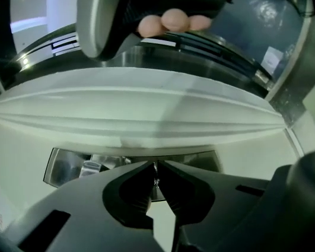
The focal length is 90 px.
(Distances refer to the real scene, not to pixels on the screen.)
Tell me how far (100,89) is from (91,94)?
21 millimetres

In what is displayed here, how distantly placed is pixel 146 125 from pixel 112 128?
53 millimetres

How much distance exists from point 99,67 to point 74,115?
265mm

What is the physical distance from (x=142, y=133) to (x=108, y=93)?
102mm

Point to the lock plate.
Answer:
(66, 167)

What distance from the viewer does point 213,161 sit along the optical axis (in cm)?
16.2

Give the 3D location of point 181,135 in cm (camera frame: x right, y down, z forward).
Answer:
(4.0, 1.6, 14.4)

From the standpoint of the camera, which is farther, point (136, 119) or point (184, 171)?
point (136, 119)

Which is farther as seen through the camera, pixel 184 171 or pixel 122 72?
pixel 122 72

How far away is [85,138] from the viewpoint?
0.121 meters

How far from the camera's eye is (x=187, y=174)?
7.2cm

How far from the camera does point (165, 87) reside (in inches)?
6.88

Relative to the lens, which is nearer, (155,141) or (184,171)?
(184,171)

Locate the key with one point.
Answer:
(155, 183)

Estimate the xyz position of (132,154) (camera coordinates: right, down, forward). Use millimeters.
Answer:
(-40, 46, 141)

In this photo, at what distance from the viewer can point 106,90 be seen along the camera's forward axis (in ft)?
0.494

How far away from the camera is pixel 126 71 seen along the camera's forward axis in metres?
0.262

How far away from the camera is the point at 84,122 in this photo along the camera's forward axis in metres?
0.124

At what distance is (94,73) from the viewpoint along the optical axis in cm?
24.1
